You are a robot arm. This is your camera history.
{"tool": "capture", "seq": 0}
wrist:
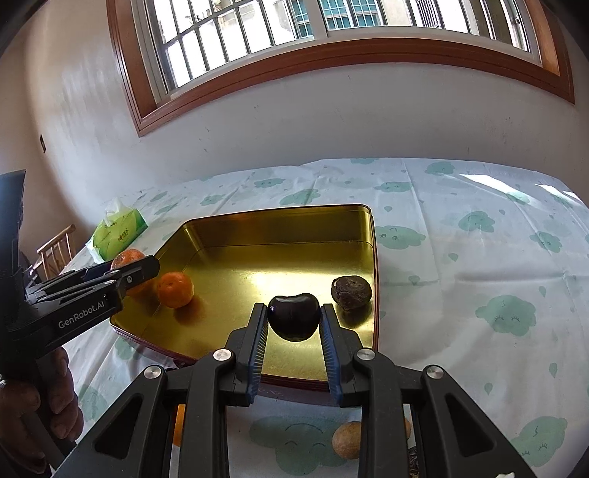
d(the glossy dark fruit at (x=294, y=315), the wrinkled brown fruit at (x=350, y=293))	7.9 centimetres.
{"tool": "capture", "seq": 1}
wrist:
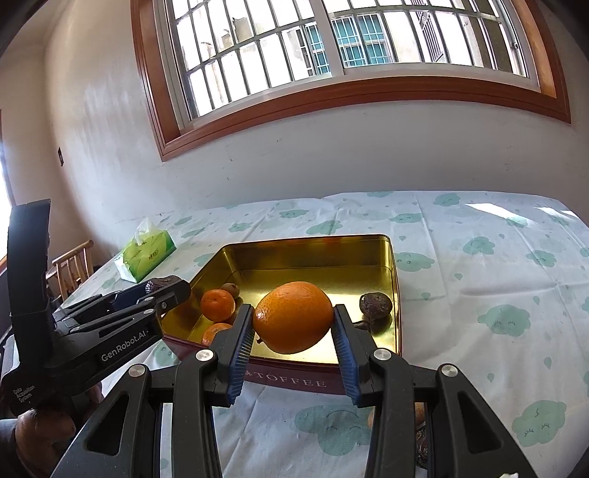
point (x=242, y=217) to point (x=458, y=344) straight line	52.1 centimetres.
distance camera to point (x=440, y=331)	18.1 centimetres.
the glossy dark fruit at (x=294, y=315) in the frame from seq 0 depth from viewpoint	10.8 centimetres.
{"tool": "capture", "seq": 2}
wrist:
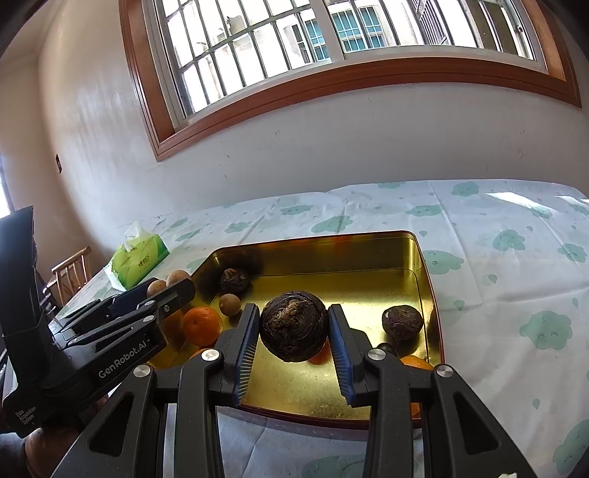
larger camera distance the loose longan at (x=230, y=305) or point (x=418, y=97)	Point (x=418, y=97).
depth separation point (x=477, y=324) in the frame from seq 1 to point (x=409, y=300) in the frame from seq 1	6.1 centimetres.
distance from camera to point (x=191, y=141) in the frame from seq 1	76.4 centimetres.
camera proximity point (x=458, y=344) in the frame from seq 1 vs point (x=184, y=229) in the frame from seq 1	Point (x=458, y=344) in the frame from seq 1.
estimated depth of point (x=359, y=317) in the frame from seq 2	19.7 centimetres.
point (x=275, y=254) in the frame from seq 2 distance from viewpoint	26.8 centimetres.
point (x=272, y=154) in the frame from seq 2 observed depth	64.9 centimetres.
